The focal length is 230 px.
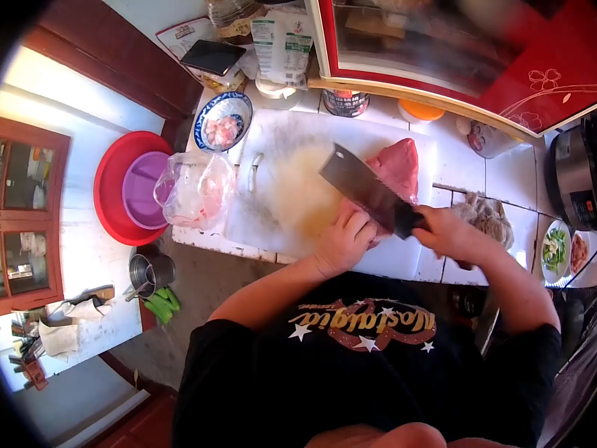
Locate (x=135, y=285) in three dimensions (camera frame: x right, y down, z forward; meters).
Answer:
(-1.303, 0.472, 1.434)

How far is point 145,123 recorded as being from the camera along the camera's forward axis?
1205 mm

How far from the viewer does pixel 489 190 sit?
15.13 inches

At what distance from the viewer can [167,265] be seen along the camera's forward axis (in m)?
1.502

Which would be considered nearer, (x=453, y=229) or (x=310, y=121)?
(x=453, y=229)

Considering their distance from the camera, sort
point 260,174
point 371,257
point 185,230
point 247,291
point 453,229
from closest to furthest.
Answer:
point 453,229 < point 247,291 < point 371,257 < point 260,174 < point 185,230

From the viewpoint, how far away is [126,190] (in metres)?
1.158

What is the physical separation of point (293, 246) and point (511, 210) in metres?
0.520

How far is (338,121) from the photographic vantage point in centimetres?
44.2

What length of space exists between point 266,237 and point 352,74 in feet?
1.112

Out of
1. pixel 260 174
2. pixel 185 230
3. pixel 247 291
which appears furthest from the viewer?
pixel 185 230

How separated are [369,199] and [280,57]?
0.966 feet

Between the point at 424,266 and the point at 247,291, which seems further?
the point at 424,266

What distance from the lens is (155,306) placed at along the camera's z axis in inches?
59.79

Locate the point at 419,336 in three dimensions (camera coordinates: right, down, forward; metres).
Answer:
(0.132, 0.127, 0.206)

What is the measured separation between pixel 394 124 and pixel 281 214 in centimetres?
30.7

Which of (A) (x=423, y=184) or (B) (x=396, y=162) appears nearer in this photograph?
(B) (x=396, y=162)

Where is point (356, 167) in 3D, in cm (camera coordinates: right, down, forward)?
(8.7, -8.7, 33.6)

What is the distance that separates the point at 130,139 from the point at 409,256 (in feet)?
5.677

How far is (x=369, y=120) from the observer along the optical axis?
1.420 ft

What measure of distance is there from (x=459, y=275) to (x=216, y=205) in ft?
1.776

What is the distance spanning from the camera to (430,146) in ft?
1.343

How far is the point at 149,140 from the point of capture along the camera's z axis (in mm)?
1298
